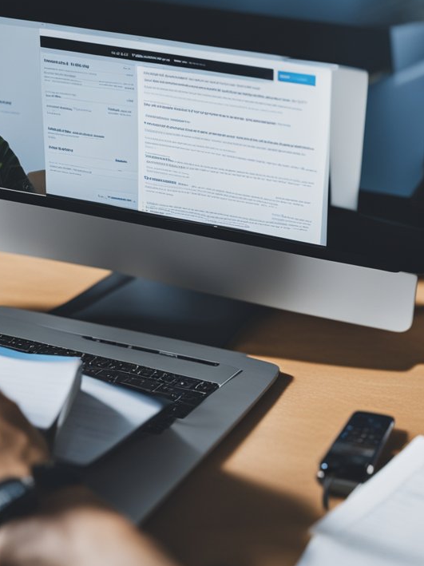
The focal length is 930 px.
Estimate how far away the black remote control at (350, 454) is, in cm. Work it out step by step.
Opposite edges: (388, 414), (324, 509)
Actual span across the line of sight ≈ 10.1 cm
Apparent span = √((388 - 324)² + (509 - 414)²) = 115 px
Distance from the camera = focal length × actual span / apparent span = 930 × 10.1 / 115 = 81.7 cm
